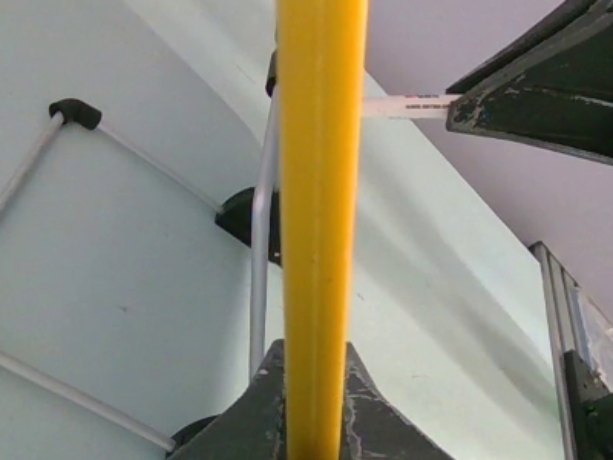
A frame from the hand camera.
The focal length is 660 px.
[request] Of the surface at (x=340, y=420) and the surface at (x=469, y=430), which one is farther from the camera?
[reply] The surface at (x=469, y=430)
[request] Of the surface at (x=19, y=59) and the surface at (x=344, y=112), which one is farther from the camera?
[reply] The surface at (x=19, y=59)
[request] Of the surface at (x=612, y=284) and the surface at (x=94, y=75), which one is farther from the camera?
[reply] The surface at (x=612, y=284)
[request] Is the surface at (x=478, y=302) less than 30 cm out from the lens? Return a boolean.
[reply] False
